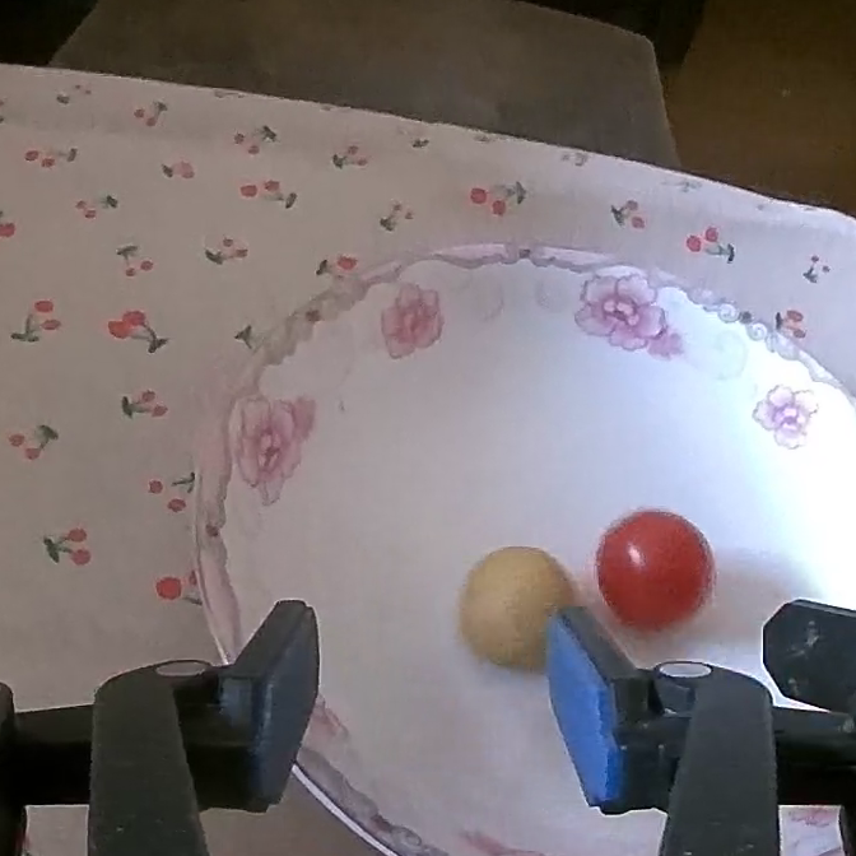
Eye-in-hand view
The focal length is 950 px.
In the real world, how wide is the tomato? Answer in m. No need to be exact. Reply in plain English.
0.03 metres, roughly.

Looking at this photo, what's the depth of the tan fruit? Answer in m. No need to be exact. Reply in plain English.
Close to 0.20 metres.

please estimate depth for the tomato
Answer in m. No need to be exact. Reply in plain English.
It's roughly 0.21 metres from the lens.

